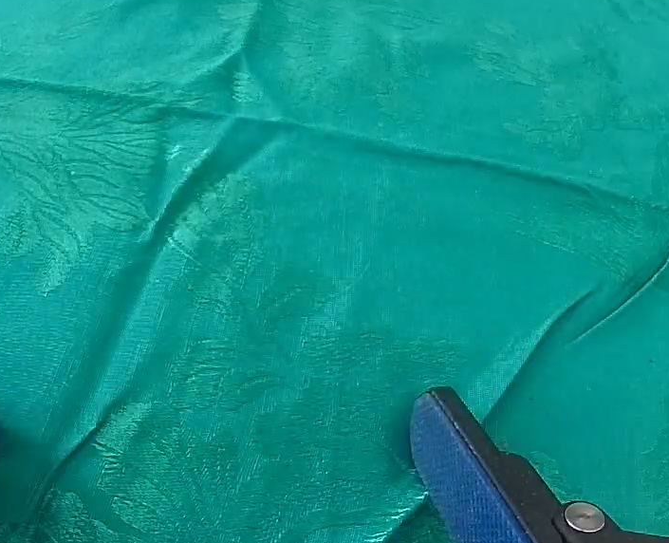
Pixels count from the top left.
**Question:** I need to know which is nearer the camera, point [617, 264] or point [541, 411].
**Answer:** Point [541, 411]

**Question:** Based on this photo, what's the distance between point [138, 104] and point [568, 428] in cm? Round it.
**Answer:** 15 cm

**Question:** What distance separates point [459, 258] from the camera in cm? Round it.
**Answer:** 15 cm

**Question:** Find the distance between point [640, 461] and the camera. (in cm) Round it.
**Answer:** 13 cm

